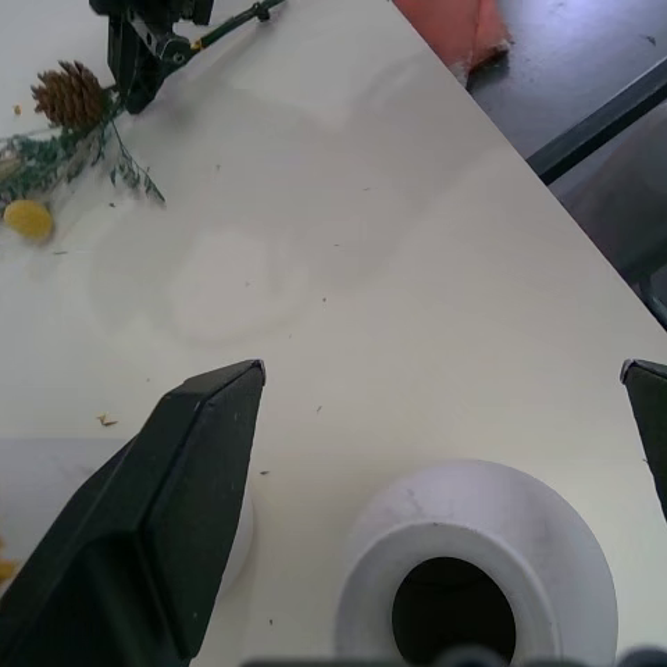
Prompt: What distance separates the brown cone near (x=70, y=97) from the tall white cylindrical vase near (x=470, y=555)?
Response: ~35.6 centimetres

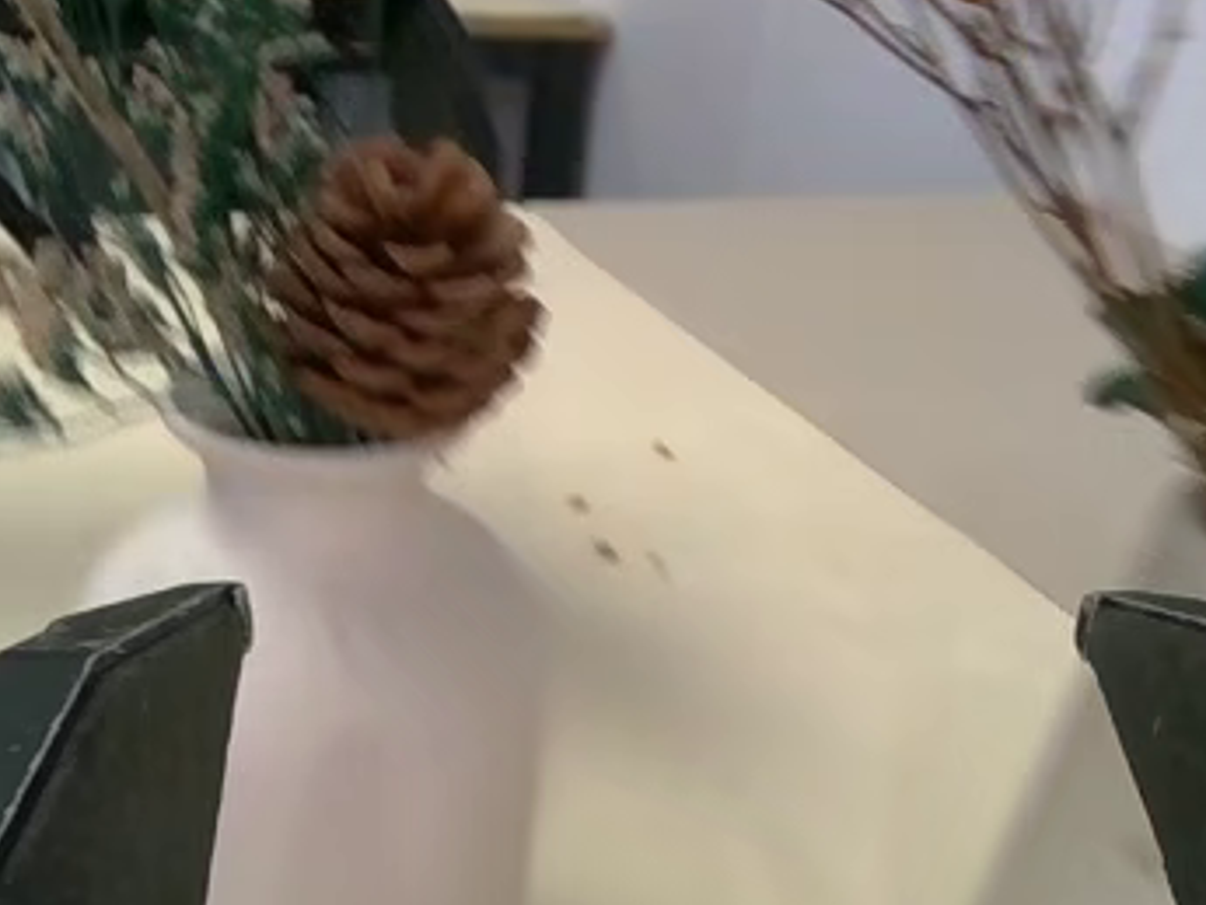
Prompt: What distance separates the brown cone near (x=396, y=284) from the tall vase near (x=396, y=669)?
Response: ~5.7 centimetres

